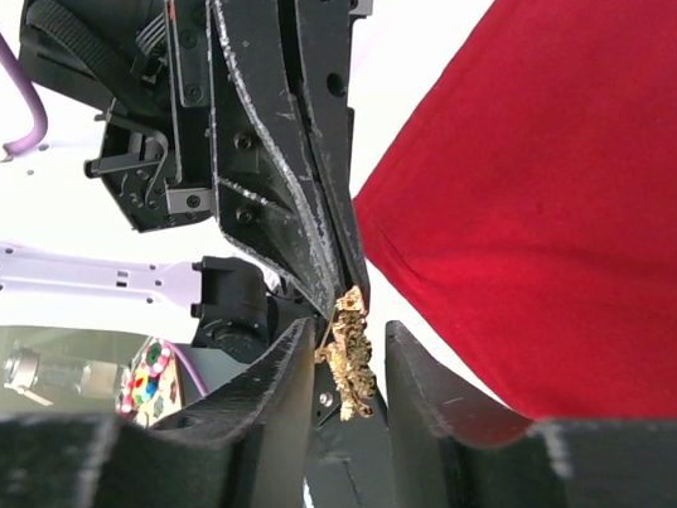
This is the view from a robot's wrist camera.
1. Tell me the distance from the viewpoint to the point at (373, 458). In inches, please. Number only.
17.0
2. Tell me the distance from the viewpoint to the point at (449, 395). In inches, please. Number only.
3.4
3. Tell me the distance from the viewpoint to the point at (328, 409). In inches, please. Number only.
19.3
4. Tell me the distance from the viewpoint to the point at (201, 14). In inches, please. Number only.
7.2
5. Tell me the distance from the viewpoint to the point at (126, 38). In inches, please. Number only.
9.5
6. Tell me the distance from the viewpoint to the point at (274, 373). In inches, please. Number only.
3.8
